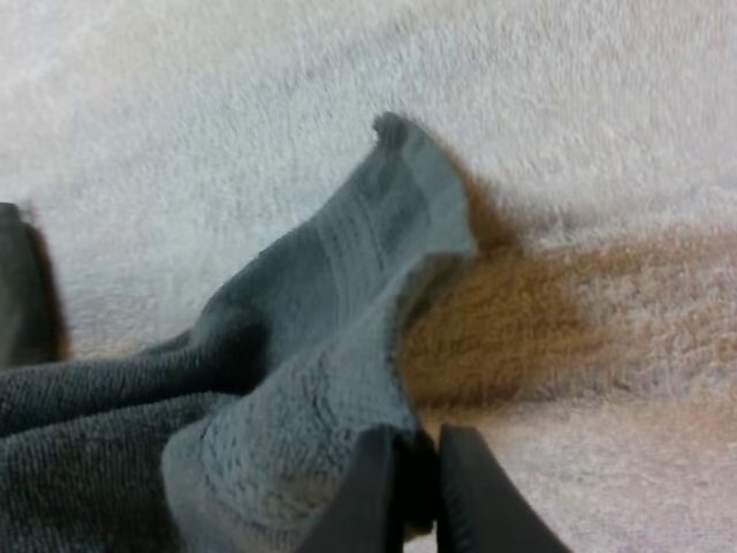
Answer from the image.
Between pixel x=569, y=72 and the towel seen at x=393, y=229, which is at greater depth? The towel seen at x=393, y=229
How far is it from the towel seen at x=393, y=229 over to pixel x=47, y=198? About 26.5cm
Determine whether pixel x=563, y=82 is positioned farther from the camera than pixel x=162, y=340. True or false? False
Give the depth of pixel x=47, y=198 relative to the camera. About 47.6cm
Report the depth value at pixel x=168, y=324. About 41.8cm
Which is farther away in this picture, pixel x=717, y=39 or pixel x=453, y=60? Pixel x=453, y=60
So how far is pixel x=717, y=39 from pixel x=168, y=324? About 31.6cm
